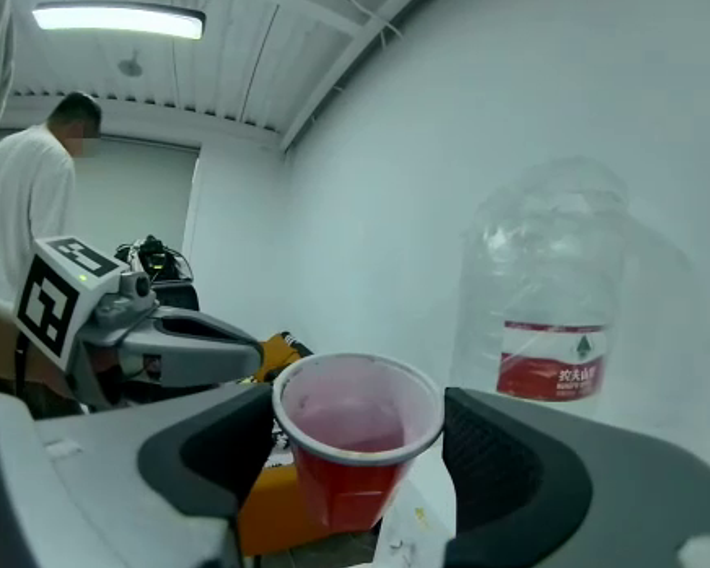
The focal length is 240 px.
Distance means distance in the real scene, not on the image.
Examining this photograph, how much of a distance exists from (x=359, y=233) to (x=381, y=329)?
0.540m

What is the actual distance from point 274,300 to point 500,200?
2642 millimetres

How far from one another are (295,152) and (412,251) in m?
2.324

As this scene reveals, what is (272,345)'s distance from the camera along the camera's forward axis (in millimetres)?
2037

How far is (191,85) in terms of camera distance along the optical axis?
1.686 meters

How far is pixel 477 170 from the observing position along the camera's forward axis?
0.716 metres

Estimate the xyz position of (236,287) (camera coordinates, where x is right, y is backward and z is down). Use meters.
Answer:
(-1.282, -2.525, 0.047)

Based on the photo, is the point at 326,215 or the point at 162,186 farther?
the point at 162,186

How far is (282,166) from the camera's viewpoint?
2.763 meters

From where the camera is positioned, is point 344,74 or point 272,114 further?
point 272,114

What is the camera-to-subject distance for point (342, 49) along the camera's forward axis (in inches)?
54.79

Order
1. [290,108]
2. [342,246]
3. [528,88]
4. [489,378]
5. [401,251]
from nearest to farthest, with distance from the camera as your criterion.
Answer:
1. [489,378]
2. [528,88]
3. [401,251]
4. [342,246]
5. [290,108]

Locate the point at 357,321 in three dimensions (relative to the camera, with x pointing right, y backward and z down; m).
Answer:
(0.013, -1.286, 0.198)

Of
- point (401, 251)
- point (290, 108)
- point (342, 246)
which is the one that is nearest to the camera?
point (401, 251)

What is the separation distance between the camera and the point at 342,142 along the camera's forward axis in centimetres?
158.4

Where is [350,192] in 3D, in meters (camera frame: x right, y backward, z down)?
(-0.026, -1.430, -0.556)

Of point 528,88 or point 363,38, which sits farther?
point 363,38

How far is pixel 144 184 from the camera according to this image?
2169 mm

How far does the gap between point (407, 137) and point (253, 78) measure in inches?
70.53

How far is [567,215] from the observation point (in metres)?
0.273

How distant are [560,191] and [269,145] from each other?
10.318 feet

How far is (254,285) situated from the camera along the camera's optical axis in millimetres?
2614

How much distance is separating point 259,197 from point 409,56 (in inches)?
85.61
